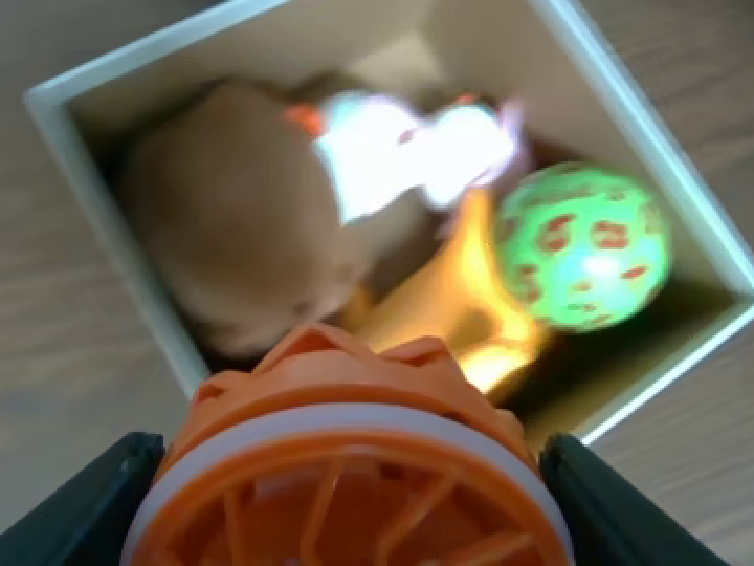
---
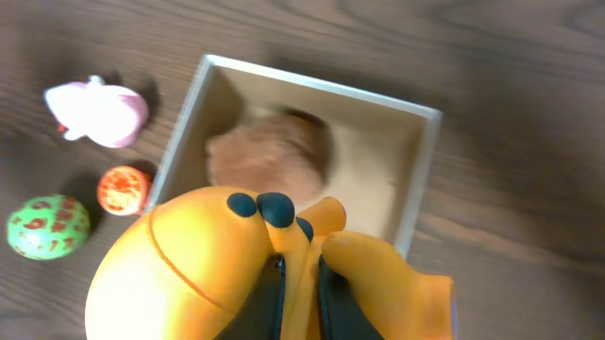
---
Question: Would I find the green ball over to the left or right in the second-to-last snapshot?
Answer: right

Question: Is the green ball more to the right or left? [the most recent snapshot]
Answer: left

